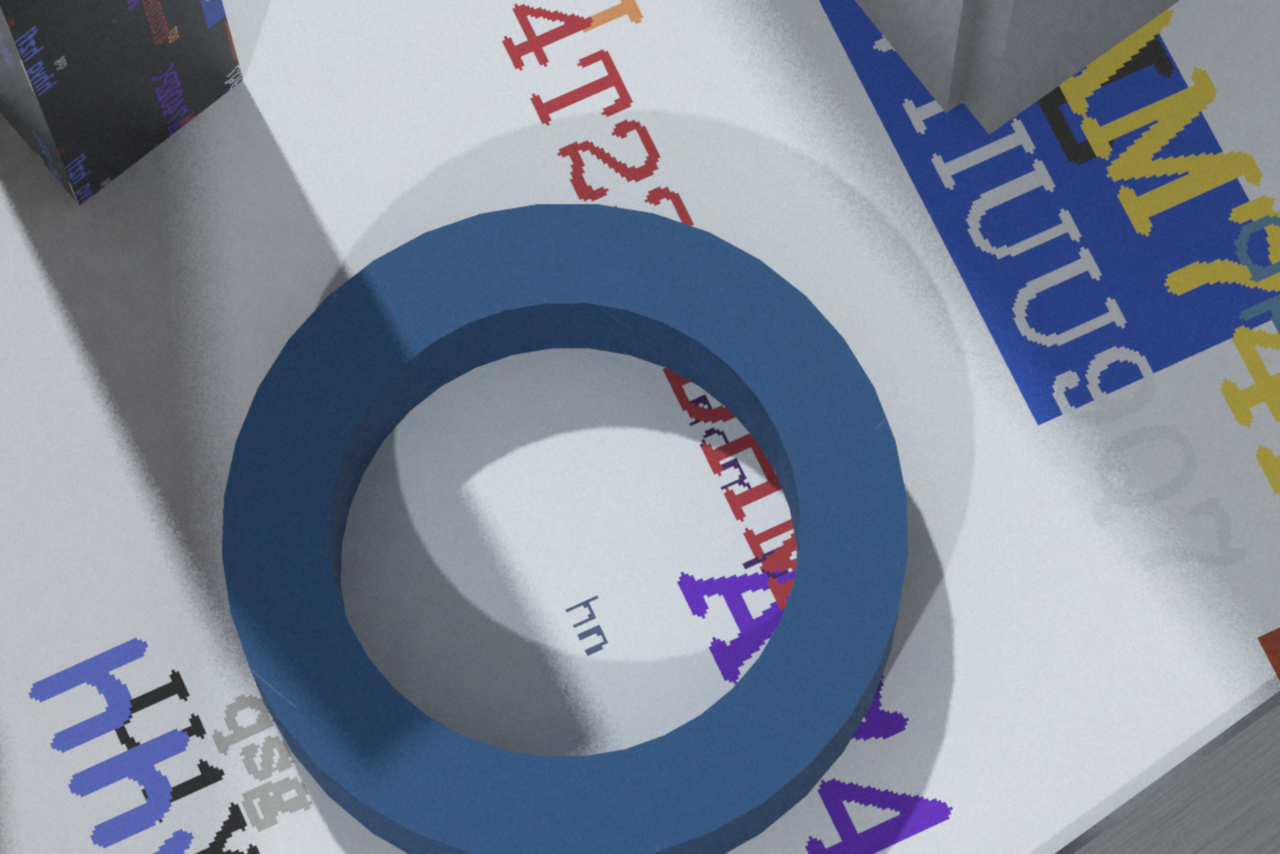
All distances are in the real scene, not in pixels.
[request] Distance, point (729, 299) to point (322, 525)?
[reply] 76 millimetres
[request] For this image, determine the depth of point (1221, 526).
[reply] 722 millimetres
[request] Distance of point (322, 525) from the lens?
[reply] 699 millimetres
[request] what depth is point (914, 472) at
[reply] 726 millimetres
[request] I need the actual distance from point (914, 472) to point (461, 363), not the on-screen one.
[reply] 78 millimetres
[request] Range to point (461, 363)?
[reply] 726 millimetres
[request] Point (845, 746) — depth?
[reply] 710 millimetres
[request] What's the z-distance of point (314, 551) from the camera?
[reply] 698 millimetres
